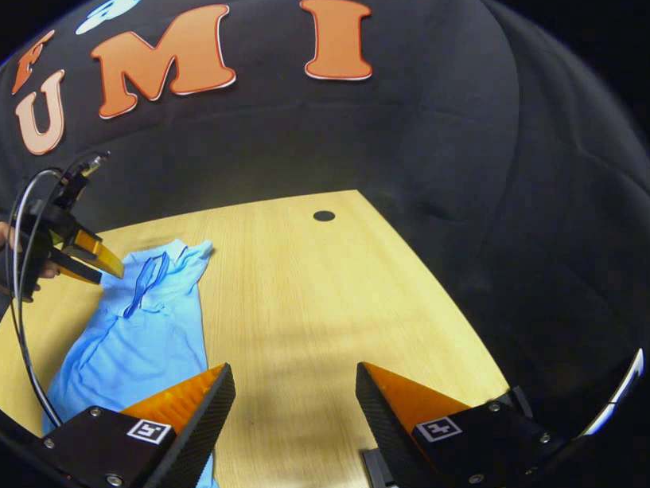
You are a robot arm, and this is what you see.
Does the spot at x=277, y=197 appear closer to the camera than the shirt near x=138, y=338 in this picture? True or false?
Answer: false
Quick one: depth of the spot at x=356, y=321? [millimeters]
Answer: The spot at x=356, y=321 sits about 352 mm away.
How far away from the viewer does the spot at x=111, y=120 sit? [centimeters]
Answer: That's 39.3 cm.
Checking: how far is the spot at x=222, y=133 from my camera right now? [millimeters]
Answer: It's roughly 535 mm from the lens.
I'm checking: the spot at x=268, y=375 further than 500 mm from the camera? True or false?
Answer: false
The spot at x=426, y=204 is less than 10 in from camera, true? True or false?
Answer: false
